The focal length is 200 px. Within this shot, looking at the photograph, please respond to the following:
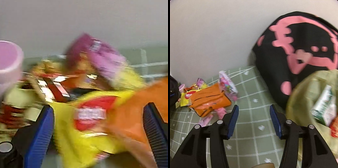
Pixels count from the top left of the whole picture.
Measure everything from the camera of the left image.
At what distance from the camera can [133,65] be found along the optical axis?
0.924 feet

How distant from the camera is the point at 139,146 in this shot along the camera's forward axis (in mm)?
172

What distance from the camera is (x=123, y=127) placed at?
18.5 cm

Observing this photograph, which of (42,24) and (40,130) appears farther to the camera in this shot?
(42,24)

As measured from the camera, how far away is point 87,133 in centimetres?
18.7

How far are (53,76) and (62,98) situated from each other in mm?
26

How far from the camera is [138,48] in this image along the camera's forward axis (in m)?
0.29

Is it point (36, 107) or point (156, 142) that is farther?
point (36, 107)

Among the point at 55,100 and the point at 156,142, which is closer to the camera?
the point at 156,142

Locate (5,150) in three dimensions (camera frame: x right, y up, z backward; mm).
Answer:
(-33, -29, -76)

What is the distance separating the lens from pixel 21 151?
0.08 metres

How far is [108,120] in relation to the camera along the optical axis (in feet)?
0.65

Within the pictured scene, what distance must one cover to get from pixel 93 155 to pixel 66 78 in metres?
0.08

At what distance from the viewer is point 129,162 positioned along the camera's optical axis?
21.9 centimetres

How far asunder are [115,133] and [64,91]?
0.212 ft

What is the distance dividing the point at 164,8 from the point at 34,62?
199 millimetres

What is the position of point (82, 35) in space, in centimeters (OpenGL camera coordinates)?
(-0.3, 6.5, -25.9)
